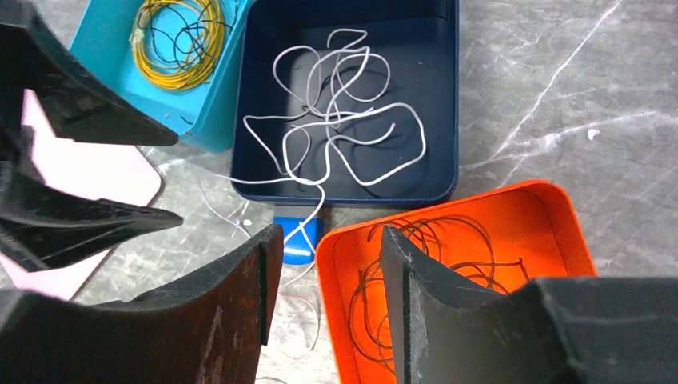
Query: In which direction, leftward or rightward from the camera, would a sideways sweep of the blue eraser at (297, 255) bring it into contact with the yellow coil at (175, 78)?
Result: leftward
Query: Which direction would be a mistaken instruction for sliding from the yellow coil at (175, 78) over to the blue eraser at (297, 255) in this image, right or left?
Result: left
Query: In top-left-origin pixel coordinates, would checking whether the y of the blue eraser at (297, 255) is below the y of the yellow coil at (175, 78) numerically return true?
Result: no
